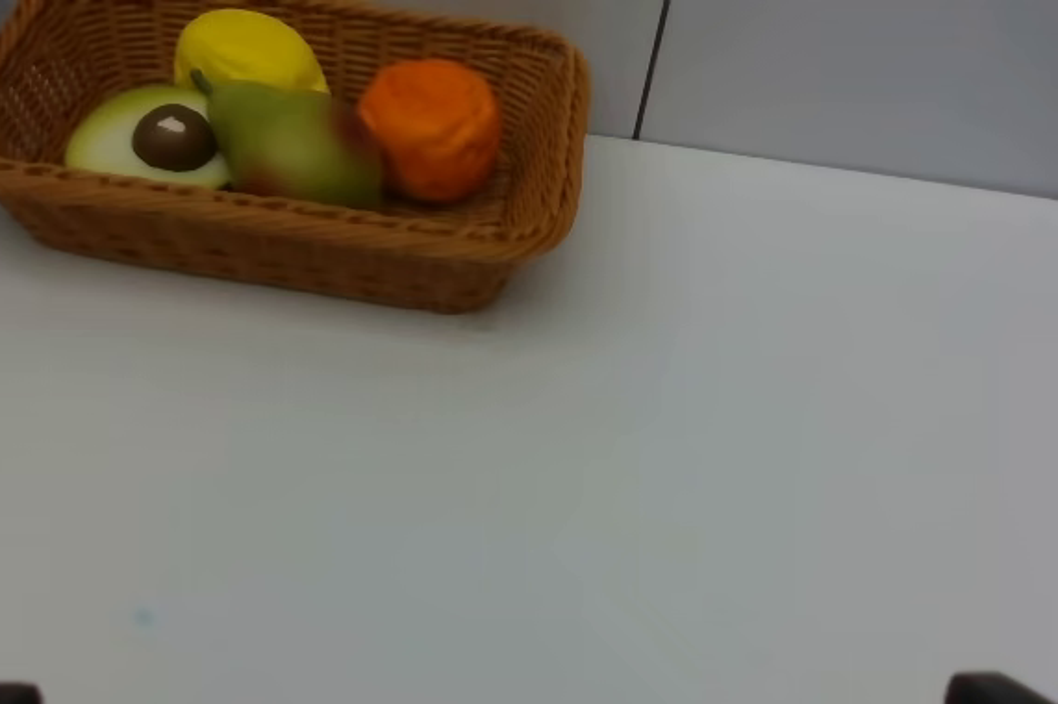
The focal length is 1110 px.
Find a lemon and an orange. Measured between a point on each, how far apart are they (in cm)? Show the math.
Lemon: pixel (232, 45), depth: about 56.0 cm
Orange: pixel (430, 110), depth: about 55.0 cm
Difference across the image: about 10.5 cm
Depth difference = 56.0 - 55.0 = 1.0 cm
Distance = sqrt(difference across the image^2 + depth difference^2) = sqrt(10.5^2 + 1.0^2) = 10.5 cm
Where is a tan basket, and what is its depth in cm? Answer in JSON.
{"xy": [63, 54], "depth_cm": 59.8}
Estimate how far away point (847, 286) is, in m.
0.595
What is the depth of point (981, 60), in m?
0.609
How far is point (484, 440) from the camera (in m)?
0.499
